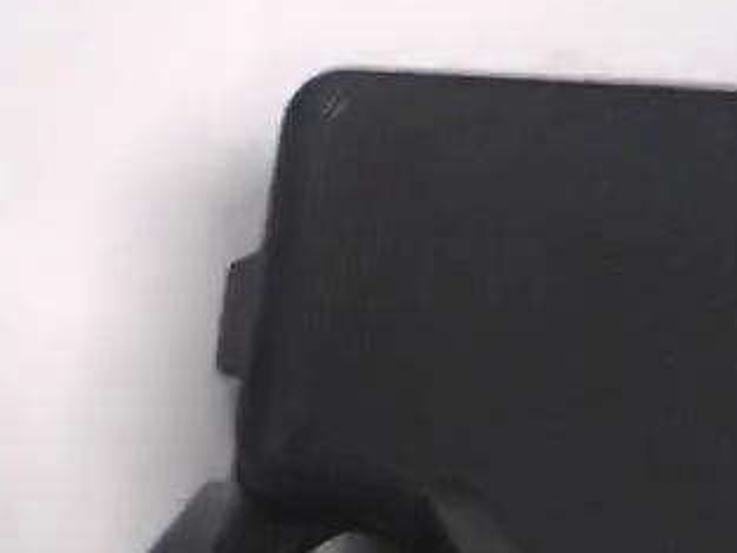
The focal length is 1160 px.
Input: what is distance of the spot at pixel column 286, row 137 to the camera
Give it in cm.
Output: Estimated at 22.2 cm.
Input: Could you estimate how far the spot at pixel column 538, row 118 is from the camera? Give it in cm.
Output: The spot at pixel column 538, row 118 sits about 21.5 cm away.
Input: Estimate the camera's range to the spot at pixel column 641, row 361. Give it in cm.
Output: Roughly 19.8 cm.
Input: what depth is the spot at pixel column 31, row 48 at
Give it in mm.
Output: Maybe 291 mm.
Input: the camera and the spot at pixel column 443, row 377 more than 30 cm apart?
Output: no
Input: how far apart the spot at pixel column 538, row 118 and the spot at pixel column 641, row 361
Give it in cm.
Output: Roughly 4.9 cm in a straight line.
